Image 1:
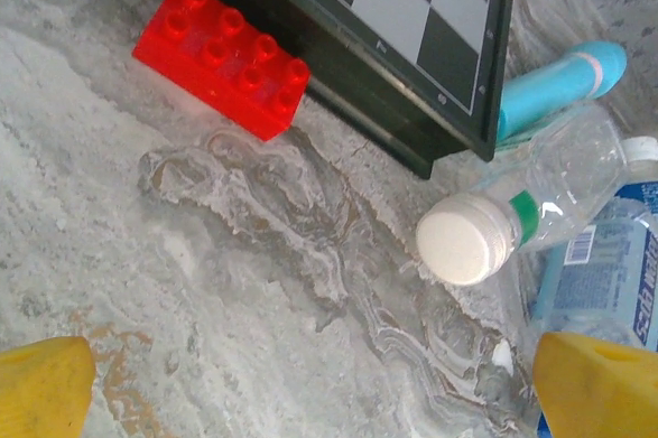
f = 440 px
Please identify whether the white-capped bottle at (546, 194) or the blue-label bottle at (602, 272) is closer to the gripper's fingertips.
the white-capped bottle

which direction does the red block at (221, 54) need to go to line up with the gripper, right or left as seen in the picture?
right

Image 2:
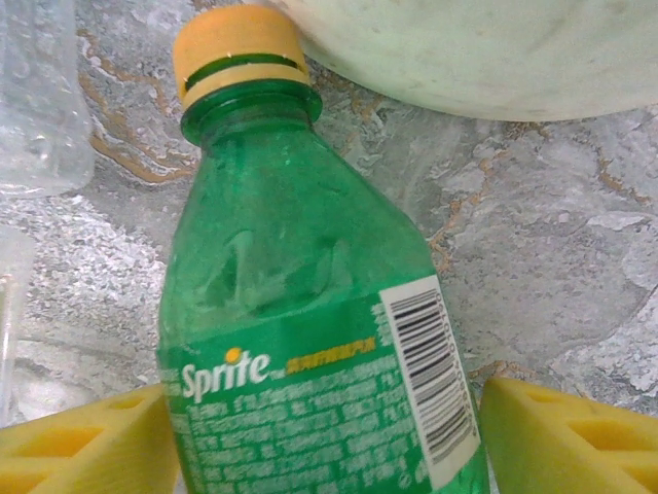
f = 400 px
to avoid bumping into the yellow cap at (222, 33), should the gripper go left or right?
right

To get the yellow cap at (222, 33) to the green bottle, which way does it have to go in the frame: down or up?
down

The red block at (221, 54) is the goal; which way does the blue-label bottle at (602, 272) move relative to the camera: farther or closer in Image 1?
closer

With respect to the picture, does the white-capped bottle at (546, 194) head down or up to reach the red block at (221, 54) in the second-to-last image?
up

